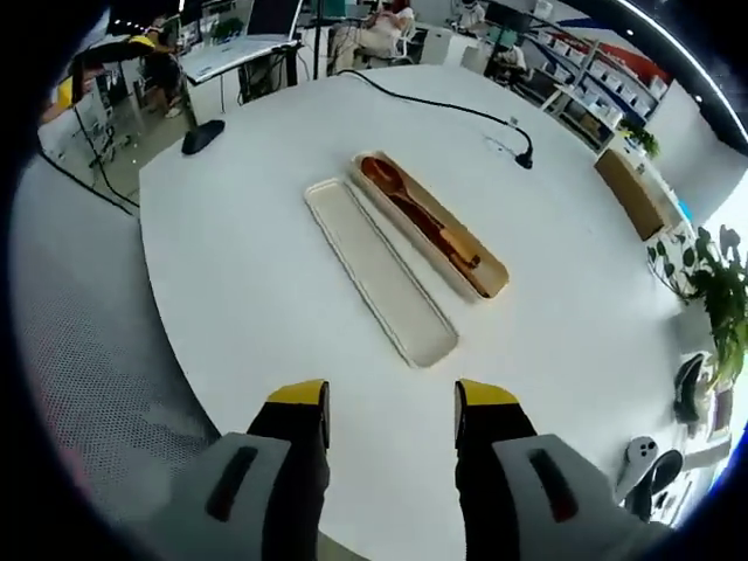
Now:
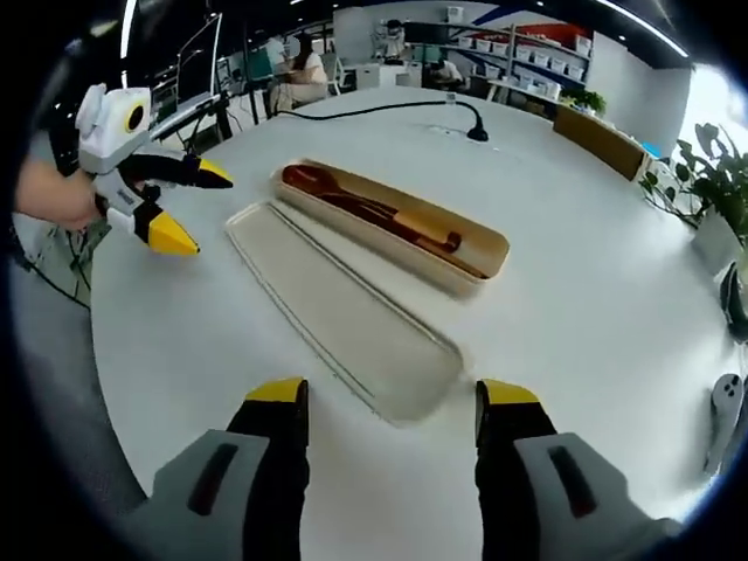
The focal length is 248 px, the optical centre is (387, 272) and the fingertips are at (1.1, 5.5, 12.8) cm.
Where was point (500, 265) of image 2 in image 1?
[498, 291]
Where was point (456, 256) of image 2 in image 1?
[473, 274]
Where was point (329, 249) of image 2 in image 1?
[385, 235]
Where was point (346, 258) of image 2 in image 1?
[399, 250]
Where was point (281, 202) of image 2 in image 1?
[354, 186]
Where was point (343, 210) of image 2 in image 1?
[402, 213]
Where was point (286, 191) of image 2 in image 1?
[362, 180]
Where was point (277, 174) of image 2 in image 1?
[357, 161]
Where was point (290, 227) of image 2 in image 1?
[357, 207]
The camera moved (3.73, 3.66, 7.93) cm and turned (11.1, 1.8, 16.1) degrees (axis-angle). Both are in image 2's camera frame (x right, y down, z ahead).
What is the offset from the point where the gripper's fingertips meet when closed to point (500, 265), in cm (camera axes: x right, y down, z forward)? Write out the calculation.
Match in image 1: (498, 291)
Lens distortion: small
With the camera's turn undone = (498, 291) rotated by (-11.1, -1.8, -16.1) degrees = (499, 308)
Disparity in y = 308 − 265 = 43 px
Pixels from centre = 308 − 272 = 36 px
Depth = (focal length × move down − pixels from centre × move ahead) / disparity = (248 × 3.66 − 36 × 7.93) / 43 = (907.68 − 285.48) / 43 = 622.2 / 43 = 14.5 cm
Right of the camera ≈ 7.2 cm
Down from the camera ≈ -0.4 cm
Offset = (right, down, depth) − fingertips = (7.2, -0.4, 14.5) − (1.1, 5.5, 12.8) = (6.1, -5.9, 1.7) cm
Between the fingers? no
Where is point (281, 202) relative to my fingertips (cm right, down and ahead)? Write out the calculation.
Match in image 1: (354, 186)
Lens distortion: too large to triangulate
Depth by eye ≈ 23.5 cm
Right of the camera ≈ -11.1 cm
Down from the camera ≈ -7.2 cm
Offset = (right, down, depth) − fingertips = (-11.1, -7.2, 23.5) − (1.1, 5.5, 12.8) = (-12.2, -12.7, 10.7) cm
Between the fingers? no
